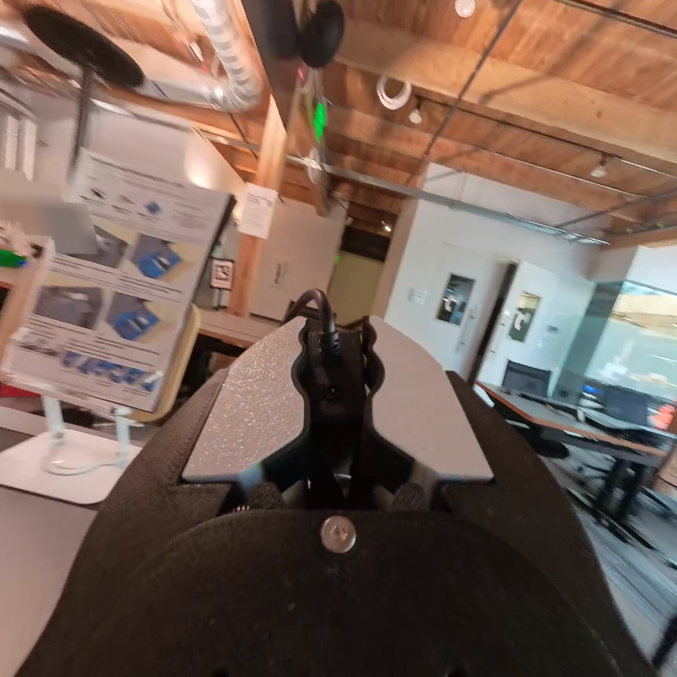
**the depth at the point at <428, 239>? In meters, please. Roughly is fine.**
4.53 meters

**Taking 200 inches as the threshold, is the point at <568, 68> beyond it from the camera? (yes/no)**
no

